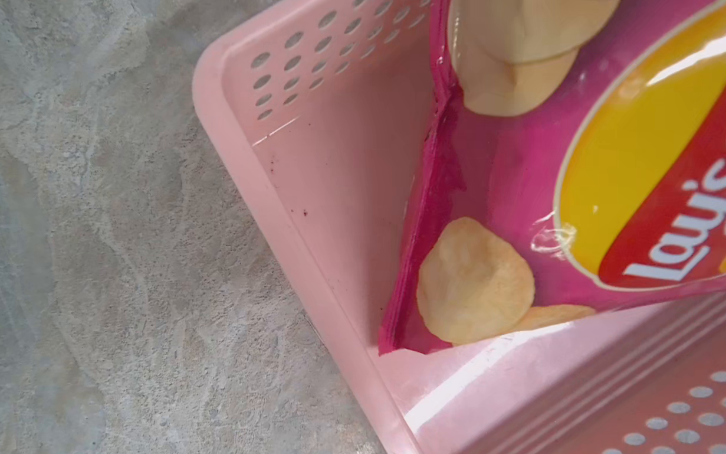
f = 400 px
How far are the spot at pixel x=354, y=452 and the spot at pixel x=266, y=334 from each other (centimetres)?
About 7.9 cm

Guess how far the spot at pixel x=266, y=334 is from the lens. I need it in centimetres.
About 20.6 cm

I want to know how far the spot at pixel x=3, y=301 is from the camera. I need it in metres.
About 0.177 m

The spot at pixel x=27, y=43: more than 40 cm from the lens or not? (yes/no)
No

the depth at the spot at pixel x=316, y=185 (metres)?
About 0.218 m

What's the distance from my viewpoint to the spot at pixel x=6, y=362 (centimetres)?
About 17.4 cm

